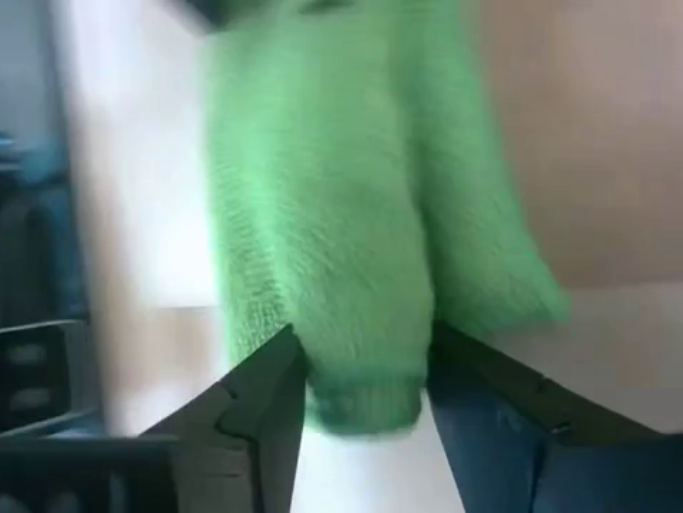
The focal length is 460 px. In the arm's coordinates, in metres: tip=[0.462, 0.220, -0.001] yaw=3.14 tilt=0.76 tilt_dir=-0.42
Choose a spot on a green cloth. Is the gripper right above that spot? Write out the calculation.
Green cloth: at (374, 242)
Spot straight below the gripper: (366, 337)
Gap right in the image ≈ 0.010 m
Gap up in the image ≈ 0.022 m
Image right, in the arm's axes = (cos(yaw), sin(yaw)) = (cos(3.14), sin(3.14)) = (-1.000, 0.002)
Image up, in the arm's axes = (-sin(yaw), cos(yaw)) = (-0.002, -1.000)
Move = gap right × image right + gap up × image up = 0.010 × (-1.000, 0.002) + 0.022 × (-0.002, -1.000) = (-0.010, -0.022) m
New position = tip + move = (0.462, 0.220) + (-0.010, -0.022) = (0.452, 0.198) m
Length of the move = √((-0.010)² + (-0.022)²) = 0.024 m
Lined up (within 0.02 m)? 0.024 ≥ 0.02, so no
